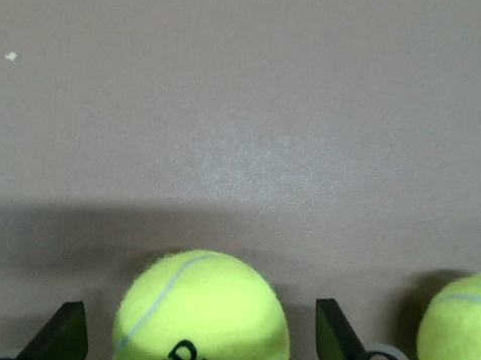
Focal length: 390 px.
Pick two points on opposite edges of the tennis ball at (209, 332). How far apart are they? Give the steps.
True size ≈ 6.4 cm
Endpoints: (112, 332), (289, 332)
Size in the image = 289 - 112 = 177 px
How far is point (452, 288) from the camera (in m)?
0.169
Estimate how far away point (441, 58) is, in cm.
20.5
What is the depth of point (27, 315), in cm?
17.4
